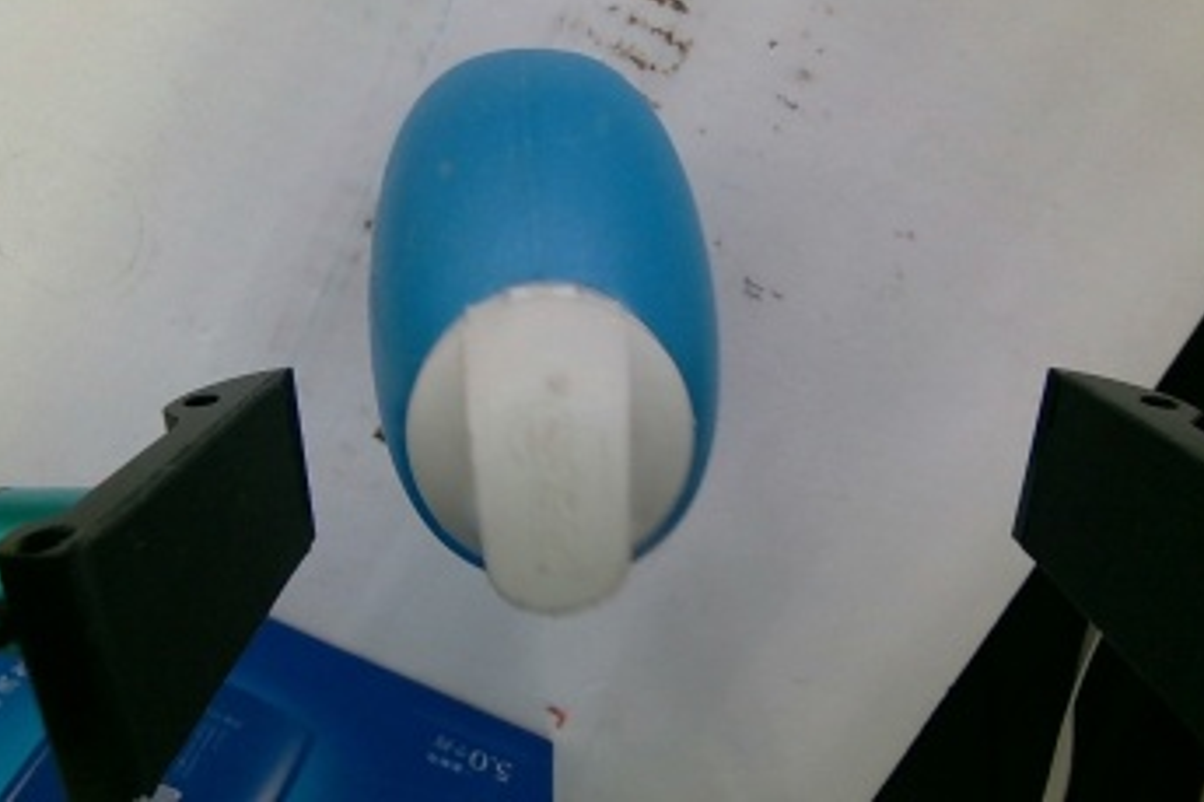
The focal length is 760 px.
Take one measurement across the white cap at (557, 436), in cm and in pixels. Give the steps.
Actual size ≈ 3.6 cm
Edges: (448, 526), (662, 351)
Apparent size = sqrt((662 - 448)^2 + (526 - 351)^2) = 276 px
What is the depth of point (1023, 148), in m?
0.274
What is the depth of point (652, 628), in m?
0.308
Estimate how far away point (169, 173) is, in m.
0.258
